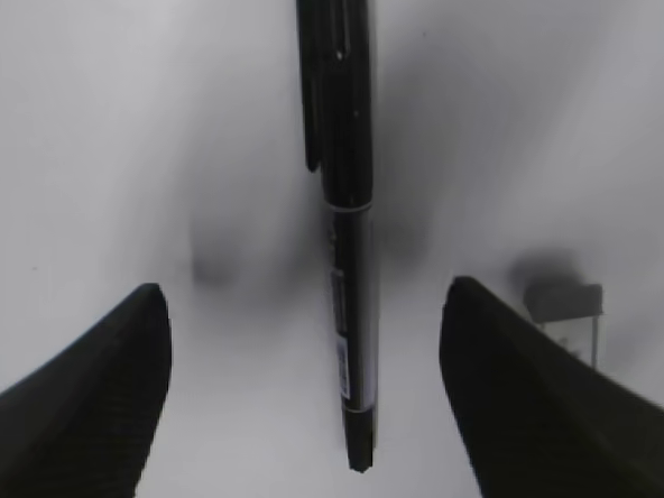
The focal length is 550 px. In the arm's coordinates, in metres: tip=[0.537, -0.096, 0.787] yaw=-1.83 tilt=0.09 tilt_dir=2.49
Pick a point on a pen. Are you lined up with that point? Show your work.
Pen: pixel (346, 218)
Going straight down, the gripper lands at: (310, 277)
Offset right in the image ≈ 0.008 m
Offset up in the image ≈ 0.022 m
Image right, in the arm's axes = (cos(yaw), sin(yaw)) = (cos(-1.83), sin(-1.83)) = (-0.256, -0.967)
Image up, in the arm's axes = (-sin(yaw), cos(yaw)) = (0.967, -0.256)
Move = offset right × image right + offset up × image up = 0.008 × (-0.256, -0.967) + 0.022 × (0.967, -0.256) = (0.019, -0.013) m
New position = tip + move = (0.537, -0.096) + (0.019, -0.013) = (0.556, -0.109) m
Distance to move = √(0.019² + (-0.013)²) = 0.023 m
Lined up (within 0.02 m)? 0.023 ≥ 0.02, so no
